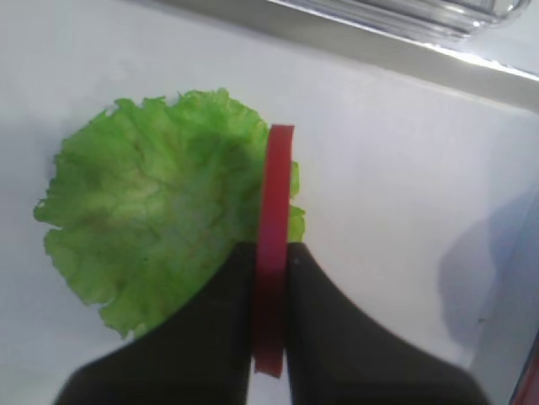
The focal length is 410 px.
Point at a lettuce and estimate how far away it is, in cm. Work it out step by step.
Pixel: (152, 219)
Endpoints: (63, 276), (251, 109)
Apparent size = √((251 − 63)² + (276 − 109)²) = 251 px
Actual size ≈ 12.2 cm
Depth = focal length × actual size / apparent size = 410 × 12.2 / 251 = 19.9 cm
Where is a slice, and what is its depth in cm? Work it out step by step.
Pixel: (277, 194)
Endpoints: (266, 373), (277, 125)
Apparent size = √((277 − 266)² + (373 − 125)²) = 248 px
Actual size ≈ 7.0 cm
Depth = focal length × actual size / apparent size = 410 × 7.0 / 248 = 11.6 cm
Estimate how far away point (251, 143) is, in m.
0.192
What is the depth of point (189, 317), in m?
0.076
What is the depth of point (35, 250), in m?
0.212
